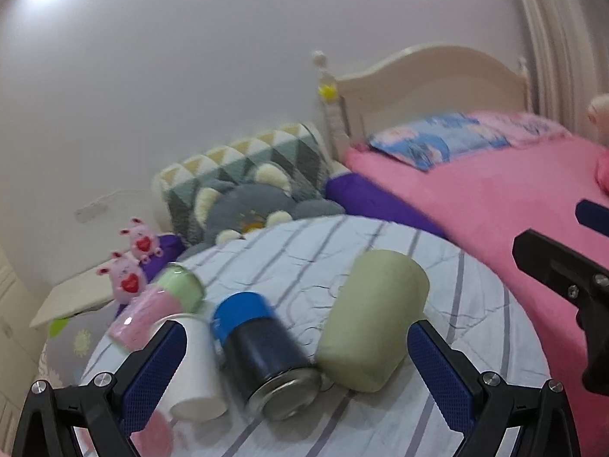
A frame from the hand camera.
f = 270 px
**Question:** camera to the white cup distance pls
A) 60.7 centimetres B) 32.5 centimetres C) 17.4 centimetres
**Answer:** C) 17.4 centimetres

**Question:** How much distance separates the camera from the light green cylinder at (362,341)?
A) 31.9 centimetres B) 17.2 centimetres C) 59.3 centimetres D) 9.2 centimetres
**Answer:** B) 17.2 centimetres

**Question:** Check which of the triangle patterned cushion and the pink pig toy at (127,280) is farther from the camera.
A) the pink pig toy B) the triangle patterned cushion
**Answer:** B) the triangle patterned cushion

